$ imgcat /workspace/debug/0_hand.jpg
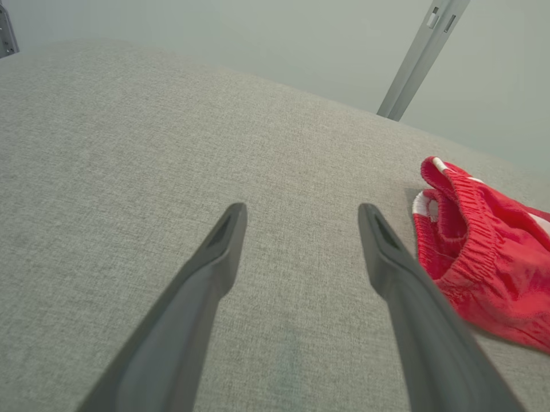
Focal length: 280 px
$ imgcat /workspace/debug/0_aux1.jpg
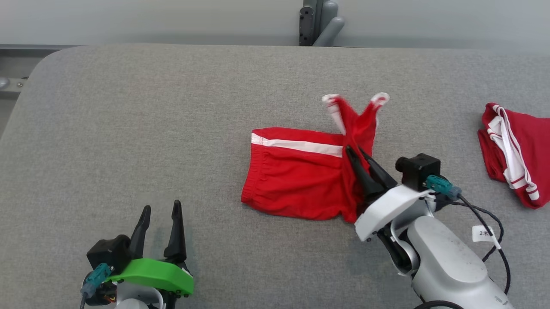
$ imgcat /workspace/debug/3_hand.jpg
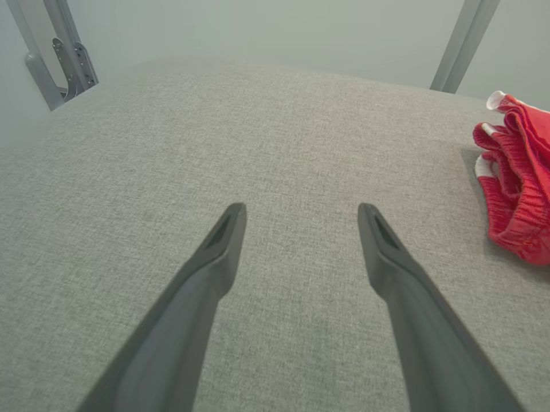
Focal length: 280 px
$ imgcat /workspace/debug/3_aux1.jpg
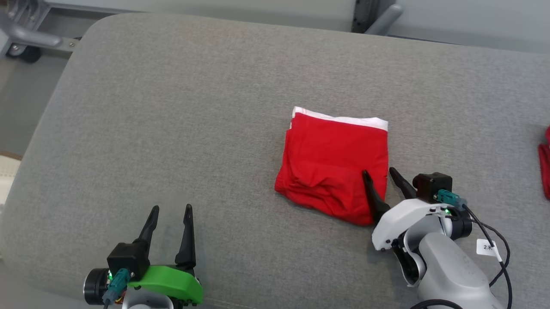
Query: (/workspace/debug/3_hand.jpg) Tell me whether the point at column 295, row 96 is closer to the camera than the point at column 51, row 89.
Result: Yep
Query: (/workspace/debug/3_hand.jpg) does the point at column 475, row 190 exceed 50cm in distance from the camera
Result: Nope
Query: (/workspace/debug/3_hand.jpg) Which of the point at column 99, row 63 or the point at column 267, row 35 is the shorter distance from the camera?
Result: The point at column 267, row 35 is closer.
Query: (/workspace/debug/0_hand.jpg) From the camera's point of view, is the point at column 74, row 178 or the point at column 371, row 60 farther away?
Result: The point at column 371, row 60 is further away.
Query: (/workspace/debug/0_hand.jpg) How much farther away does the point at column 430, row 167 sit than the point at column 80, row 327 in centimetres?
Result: Close to 8.9cm.
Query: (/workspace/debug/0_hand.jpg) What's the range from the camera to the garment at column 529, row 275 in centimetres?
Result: 15.8cm from the camera.
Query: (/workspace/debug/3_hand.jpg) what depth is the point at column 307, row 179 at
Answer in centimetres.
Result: About 20.9cm from the camera.
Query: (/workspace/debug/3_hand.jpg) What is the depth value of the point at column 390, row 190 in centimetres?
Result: About 20.5cm from the camera.
